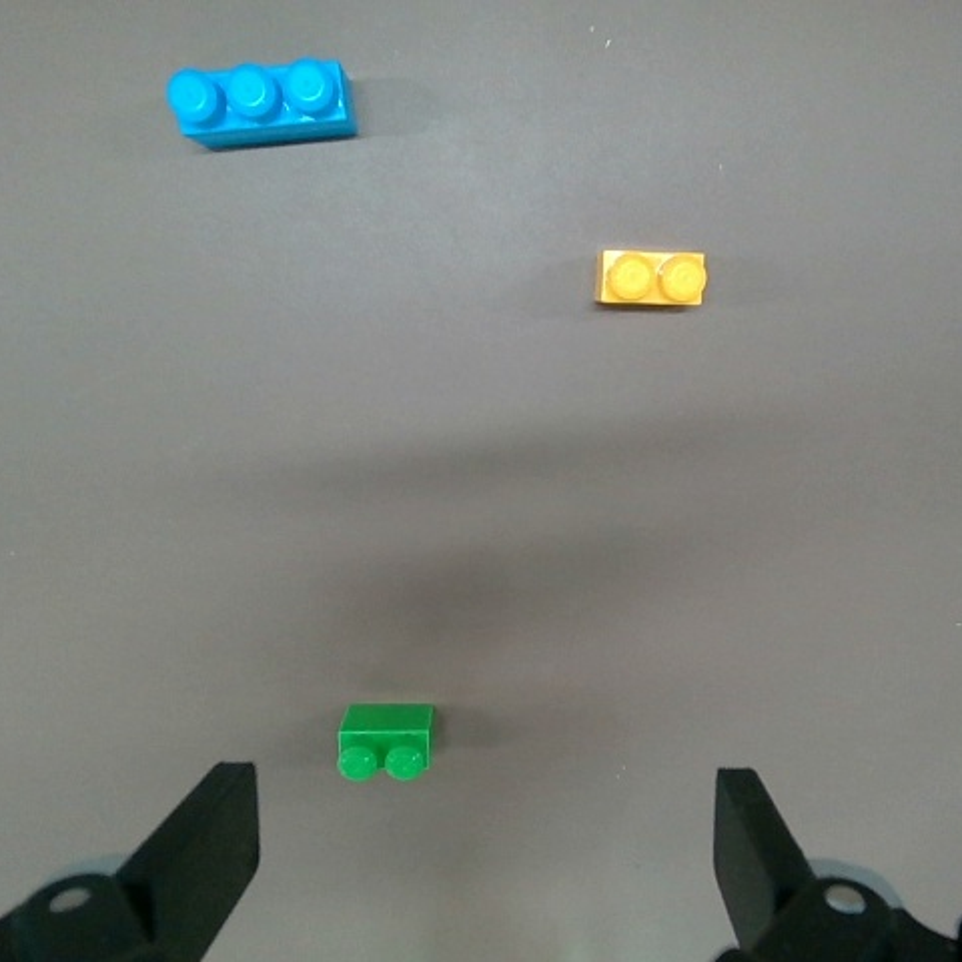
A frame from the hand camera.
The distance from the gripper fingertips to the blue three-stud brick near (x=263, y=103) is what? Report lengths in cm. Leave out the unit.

39.4

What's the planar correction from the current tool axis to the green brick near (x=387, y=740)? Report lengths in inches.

3.8 left, 5.8 down

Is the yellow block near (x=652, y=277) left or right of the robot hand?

right

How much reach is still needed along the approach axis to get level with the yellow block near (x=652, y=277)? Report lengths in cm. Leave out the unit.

31.2

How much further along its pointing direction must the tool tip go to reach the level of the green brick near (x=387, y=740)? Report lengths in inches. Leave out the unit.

14.5

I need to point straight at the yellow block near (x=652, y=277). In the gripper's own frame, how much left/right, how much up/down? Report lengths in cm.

7.7 right, 16.1 up

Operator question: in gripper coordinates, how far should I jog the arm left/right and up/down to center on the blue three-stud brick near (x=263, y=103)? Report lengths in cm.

13.9 left, 24.8 up

